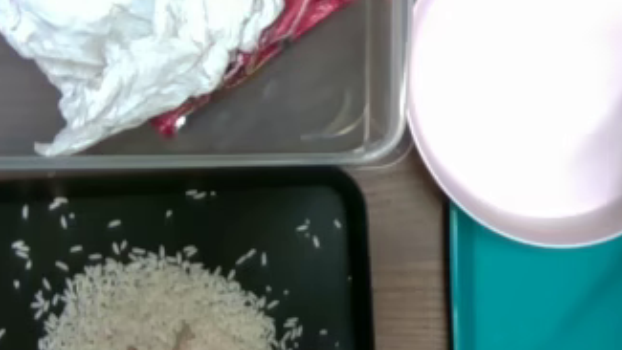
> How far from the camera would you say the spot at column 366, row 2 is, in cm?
36.6cm
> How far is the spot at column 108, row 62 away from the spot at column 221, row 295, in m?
0.136m
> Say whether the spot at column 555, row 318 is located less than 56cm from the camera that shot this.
yes
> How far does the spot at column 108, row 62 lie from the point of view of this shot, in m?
0.318m
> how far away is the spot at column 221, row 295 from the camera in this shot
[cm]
36.4cm
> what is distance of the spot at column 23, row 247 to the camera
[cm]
37.1cm
